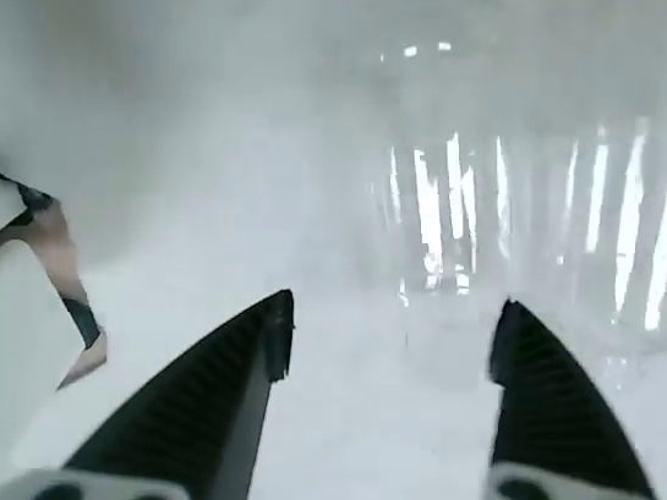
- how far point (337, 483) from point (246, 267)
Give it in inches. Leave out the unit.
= 4.1
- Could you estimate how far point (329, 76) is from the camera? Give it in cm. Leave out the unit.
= 16.0
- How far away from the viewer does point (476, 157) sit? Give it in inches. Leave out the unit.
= 6.5
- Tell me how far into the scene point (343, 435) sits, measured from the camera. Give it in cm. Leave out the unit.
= 21.8
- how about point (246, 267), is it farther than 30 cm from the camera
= Nope.
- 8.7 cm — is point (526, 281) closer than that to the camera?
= Nope.
